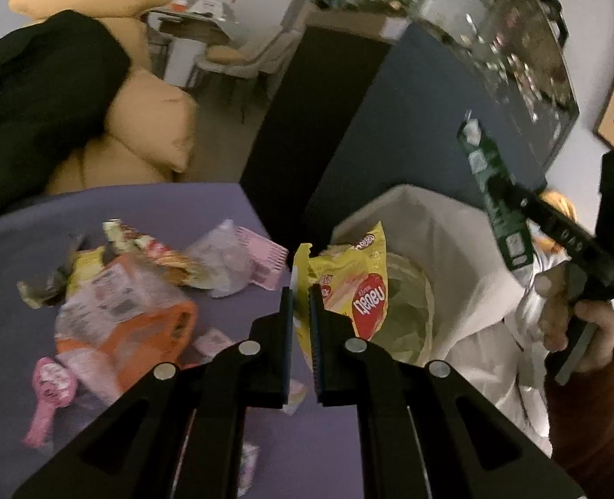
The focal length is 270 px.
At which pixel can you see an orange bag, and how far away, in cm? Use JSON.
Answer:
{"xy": [133, 323], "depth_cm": 20.3}

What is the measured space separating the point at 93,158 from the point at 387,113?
0.566 meters

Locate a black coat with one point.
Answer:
(28,95)

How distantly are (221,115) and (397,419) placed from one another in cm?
245.3

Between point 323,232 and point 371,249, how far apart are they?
398 millimetres

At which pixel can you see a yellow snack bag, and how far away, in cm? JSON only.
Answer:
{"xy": [354, 284], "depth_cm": 14.6}

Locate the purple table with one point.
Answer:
[1, 345]

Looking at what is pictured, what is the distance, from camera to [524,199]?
0.531 ft

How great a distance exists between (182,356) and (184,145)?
1.207 feet

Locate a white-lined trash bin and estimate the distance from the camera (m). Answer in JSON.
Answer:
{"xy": [454, 266], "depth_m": 0.386}

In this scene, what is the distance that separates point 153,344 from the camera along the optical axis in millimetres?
195

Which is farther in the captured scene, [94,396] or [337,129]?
[337,129]

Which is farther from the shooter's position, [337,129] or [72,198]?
[337,129]

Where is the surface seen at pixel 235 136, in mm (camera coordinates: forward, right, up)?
(1873, -543, 857)

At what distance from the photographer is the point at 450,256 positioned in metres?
0.395

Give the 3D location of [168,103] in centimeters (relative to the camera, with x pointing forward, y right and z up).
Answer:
(40.2, -26.0, 27.0)

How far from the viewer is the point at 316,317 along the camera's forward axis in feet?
0.319

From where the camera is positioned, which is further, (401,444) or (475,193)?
(475,193)

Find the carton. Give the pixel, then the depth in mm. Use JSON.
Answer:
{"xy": [482, 162], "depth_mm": 189}

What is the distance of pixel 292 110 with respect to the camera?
599mm

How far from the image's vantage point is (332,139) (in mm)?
429

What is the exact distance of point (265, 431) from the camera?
0.691 feet

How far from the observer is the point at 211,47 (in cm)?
159.8
